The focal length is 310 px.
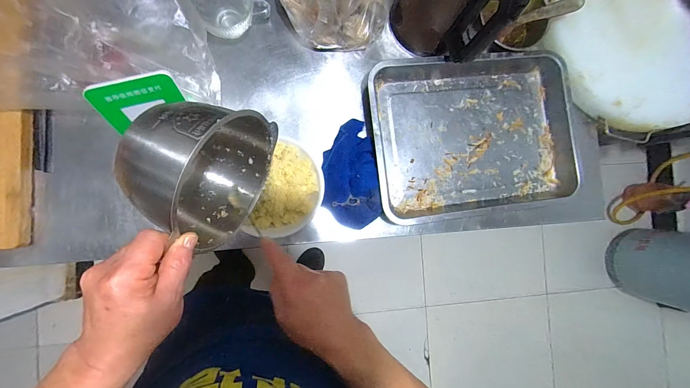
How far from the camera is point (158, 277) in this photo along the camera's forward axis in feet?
0.932

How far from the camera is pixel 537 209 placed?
0.617m

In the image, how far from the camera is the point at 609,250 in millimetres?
1677

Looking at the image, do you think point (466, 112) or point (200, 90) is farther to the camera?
point (466, 112)

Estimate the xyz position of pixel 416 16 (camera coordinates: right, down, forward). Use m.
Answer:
(0.126, -0.315, 0.544)

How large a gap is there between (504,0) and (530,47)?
0.258m

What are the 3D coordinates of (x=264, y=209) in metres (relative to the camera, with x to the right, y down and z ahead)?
(-0.129, 0.025, 0.491)

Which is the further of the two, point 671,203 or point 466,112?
point 671,203

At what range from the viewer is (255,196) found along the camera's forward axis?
0.441m

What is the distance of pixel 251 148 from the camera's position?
0.429 meters

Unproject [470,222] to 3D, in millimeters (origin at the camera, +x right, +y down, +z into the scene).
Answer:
(243, 54, 592)

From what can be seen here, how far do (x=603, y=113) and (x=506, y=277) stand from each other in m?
1.247

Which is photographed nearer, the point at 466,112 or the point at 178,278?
the point at 178,278

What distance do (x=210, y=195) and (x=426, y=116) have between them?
41.5cm

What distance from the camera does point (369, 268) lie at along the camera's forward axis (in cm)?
154.3

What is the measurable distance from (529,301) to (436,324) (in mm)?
644

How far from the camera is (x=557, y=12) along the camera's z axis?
0.580 meters

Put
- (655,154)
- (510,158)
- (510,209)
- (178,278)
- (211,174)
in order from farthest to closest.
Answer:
(655,154) > (510,158) > (510,209) > (211,174) > (178,278)

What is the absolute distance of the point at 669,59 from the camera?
623 mm

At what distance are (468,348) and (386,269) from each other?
0.970 meters

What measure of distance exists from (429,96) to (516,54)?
177 millimetres

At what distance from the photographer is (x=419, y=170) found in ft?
1.930

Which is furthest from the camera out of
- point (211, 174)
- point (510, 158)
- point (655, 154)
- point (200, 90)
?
point (655, 154)
